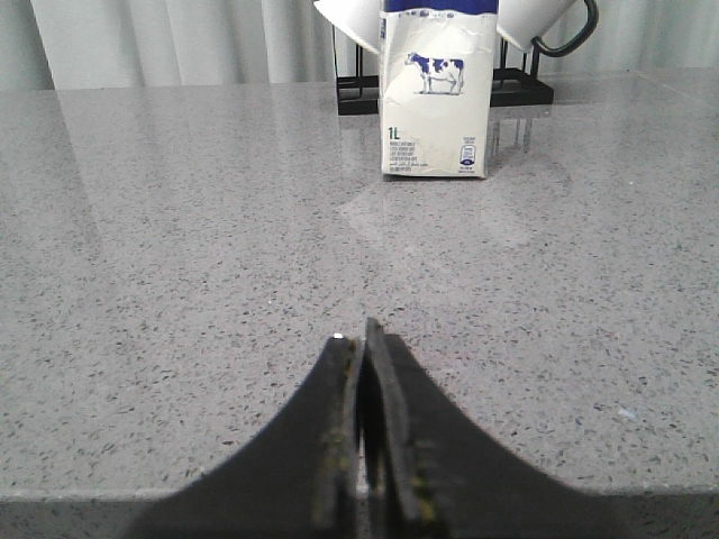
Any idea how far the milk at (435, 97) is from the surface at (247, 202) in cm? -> 14.4 cm
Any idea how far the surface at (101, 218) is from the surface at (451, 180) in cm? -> 23.7 cm
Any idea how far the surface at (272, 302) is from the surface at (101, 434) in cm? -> 9.3 cm
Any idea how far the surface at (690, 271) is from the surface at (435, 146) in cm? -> 17.3 cm
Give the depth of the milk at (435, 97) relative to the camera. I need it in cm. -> 36.6 cm
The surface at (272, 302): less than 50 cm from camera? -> yes
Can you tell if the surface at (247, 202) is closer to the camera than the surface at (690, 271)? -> no
